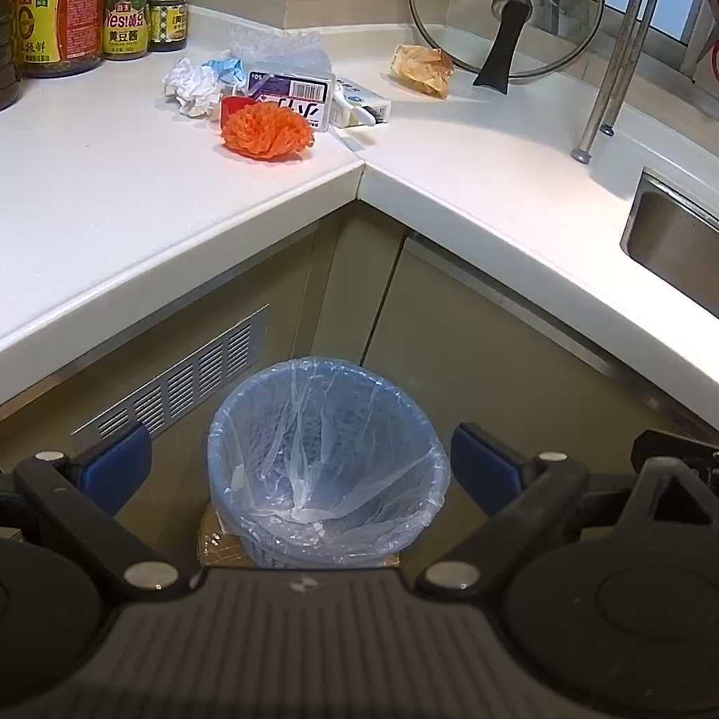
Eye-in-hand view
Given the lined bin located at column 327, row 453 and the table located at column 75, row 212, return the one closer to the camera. The table.
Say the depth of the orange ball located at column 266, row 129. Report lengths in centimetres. Roughly 40.2 cm.
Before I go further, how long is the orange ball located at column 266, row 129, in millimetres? 74 mm.
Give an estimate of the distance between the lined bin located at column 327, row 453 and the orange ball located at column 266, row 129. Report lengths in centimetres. I get 42.1 cm.
